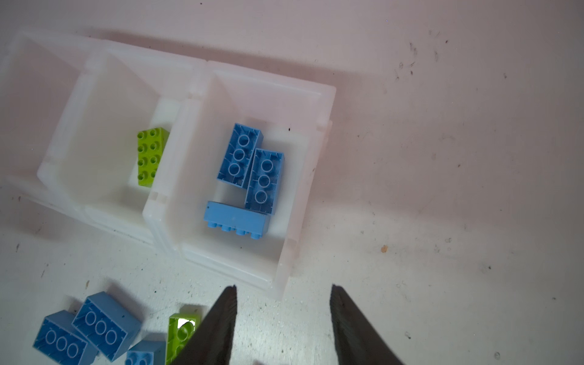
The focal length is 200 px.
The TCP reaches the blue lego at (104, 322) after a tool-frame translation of 18.9 cm left, 14.1 cm down and 7.4 cm forward.
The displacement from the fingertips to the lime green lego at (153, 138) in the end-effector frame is 15.1 cm left, 1.9 cm up and 18.3 cm forward.
